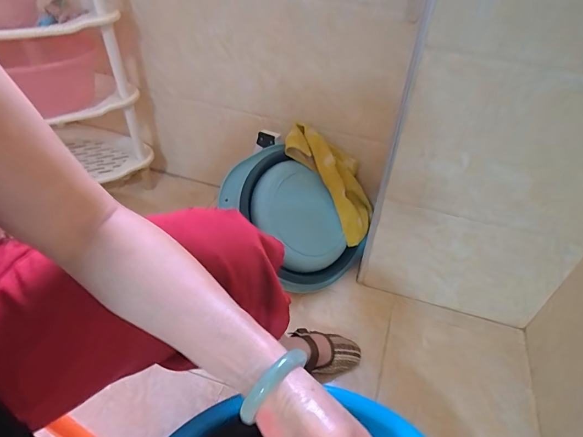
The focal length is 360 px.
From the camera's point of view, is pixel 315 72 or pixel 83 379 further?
pixel 315 72

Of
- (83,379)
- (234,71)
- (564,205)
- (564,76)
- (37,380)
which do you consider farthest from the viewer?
(234,71)

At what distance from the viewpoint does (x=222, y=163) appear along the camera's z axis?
44.71 inches

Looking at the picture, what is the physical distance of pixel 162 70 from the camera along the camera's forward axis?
1022mm

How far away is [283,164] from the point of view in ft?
2.924

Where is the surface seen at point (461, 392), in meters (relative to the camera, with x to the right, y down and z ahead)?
(0.357, 0.365, 0.739)

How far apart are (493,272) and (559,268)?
0.119 m

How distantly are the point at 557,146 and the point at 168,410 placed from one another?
84.1cm

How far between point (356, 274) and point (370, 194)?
0.231m

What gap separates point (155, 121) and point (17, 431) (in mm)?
919

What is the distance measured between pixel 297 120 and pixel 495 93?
0.499 m

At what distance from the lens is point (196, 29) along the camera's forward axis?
91.1 cm

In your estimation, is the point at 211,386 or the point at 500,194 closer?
the point at 500,194

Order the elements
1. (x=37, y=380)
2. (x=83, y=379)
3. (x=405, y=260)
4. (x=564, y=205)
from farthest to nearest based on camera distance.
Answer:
1. (x=405, y=260)
2. (x=564, y=205)
3. (x=83, y=379)
4. (x=37, y=380)

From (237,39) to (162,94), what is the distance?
319mm

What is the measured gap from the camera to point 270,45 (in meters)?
0.847

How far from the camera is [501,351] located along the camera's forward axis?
0.804 metres

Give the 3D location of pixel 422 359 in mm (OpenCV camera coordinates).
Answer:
(289, 312, 783)

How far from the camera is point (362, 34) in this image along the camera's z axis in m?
0.809

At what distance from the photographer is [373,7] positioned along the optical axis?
29.91 inches

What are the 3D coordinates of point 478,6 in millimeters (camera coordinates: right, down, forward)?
(248, -282, 466)

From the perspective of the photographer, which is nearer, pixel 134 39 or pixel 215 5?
pixel 215 5

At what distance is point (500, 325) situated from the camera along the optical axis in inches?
33.39
